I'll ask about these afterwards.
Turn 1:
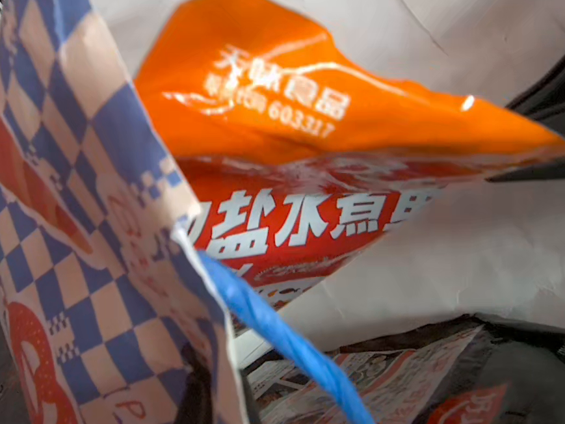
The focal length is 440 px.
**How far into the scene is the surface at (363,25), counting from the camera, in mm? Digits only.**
195

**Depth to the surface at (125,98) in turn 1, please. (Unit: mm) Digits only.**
59

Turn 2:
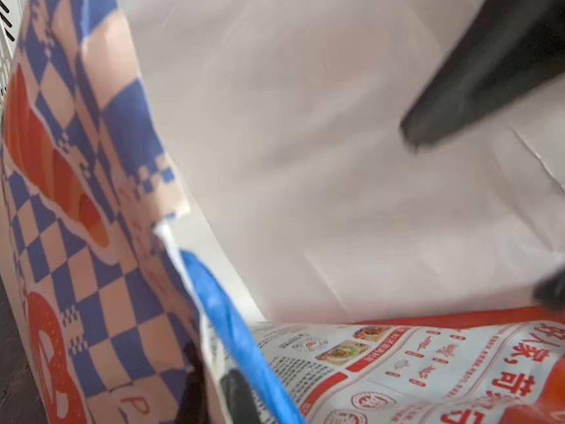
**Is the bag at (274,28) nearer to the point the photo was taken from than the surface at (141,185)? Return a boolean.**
false

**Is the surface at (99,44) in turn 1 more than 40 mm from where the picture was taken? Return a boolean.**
true

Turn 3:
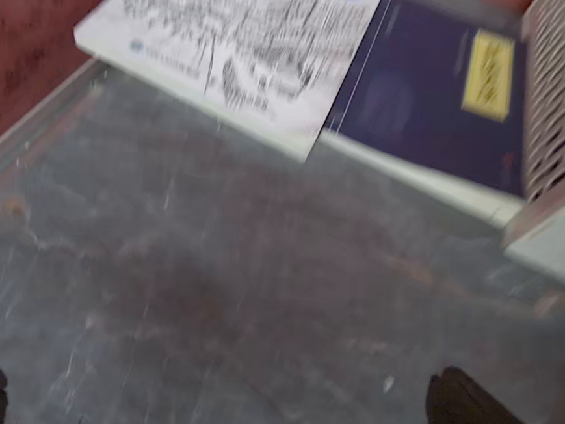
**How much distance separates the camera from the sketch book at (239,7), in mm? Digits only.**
333

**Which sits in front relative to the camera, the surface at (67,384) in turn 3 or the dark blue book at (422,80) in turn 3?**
surface at (67,384) in turn 3

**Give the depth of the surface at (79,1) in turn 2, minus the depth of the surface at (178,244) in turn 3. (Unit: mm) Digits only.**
-176

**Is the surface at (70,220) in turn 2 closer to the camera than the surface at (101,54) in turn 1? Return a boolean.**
false

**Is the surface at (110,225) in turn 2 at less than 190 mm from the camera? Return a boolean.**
true

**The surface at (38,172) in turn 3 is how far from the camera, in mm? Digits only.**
246

